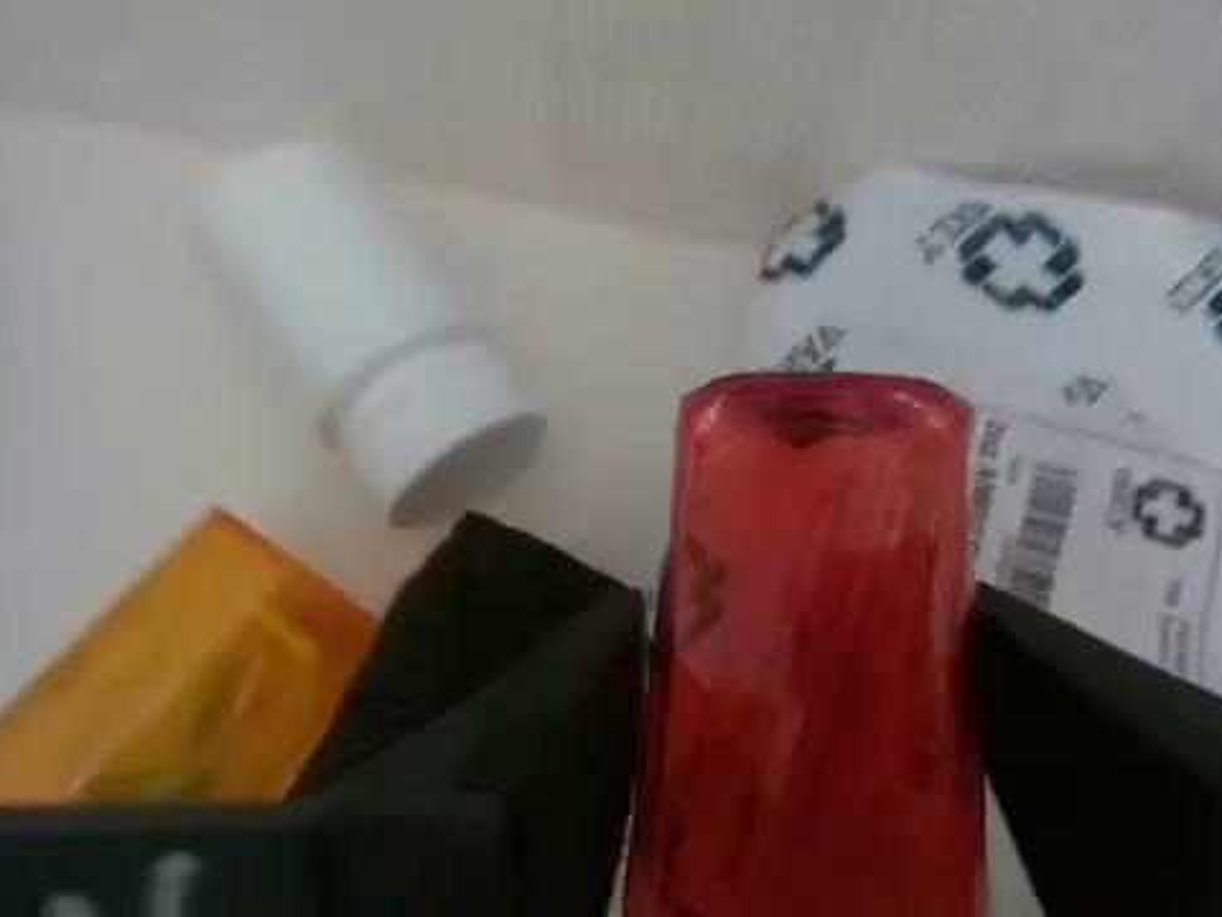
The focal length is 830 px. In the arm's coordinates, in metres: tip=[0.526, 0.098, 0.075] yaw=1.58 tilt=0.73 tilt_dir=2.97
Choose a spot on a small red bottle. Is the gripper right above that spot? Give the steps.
Small red bottle: at (805, 635)
Where the gripper would land: (792, 609)
Offset right in the image ≈ -0.004 m
Offset up in the image ≈ -0.007 m
Image right, in the arm's axes = (cos(yaw), sin(yaw)) = (cos(1.58), sin(1.58)) = (-0.009, 1.000)
Image up, in the arm's axes = (-sin(yaw), cos(yaw)) = (-1.000, -0.009)
Move = offset right · image right + offset up · image up = -0.004 · (-0.009, 1.000) + (-0.007) · (-1.000, -0.009) = (0.007, -0.004) m
New position = tip + move = (0.526, 0.098) + (0.007, -0.004) = (0.533, 0.094) m
Distance to move = √(0.007² + (-0.004)²) = 0.008 m
Lined up (within 0.02 m)? 0.008 < 0.02, so yes
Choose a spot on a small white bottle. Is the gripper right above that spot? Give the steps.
Small white bottle: at (367, 332)
Where the gripper would land: (792, 609)
Offset right in the image ≈ -0.083 m
Offset up in the image ≈ 0.080 m
Image right, in the arm's axes = (cos(yaw), sin(yaw)) = (cos(1.58), sin(1.58)) = (-0.009, 1.000)
Image up, in the arm's axes = (-sin(yaw), cos(yaw)) = (-1.000, -0.009)
Move = offset right · image right + offset up · image up = -0.083 · (-0.009, 1.000) + 0.080 · (-1.000, -0.009) = (-0.079, -0.084) m
New position = tip + move = (0.526, 0.098) + (-0.079, -0.084) = (0.447, 0.014) m
Distance to move = √((-0.079)² + (-0.084)²) = 0.115 m
Lined up (within 0.02 m)? 0.115 ≥ 0.02, so no
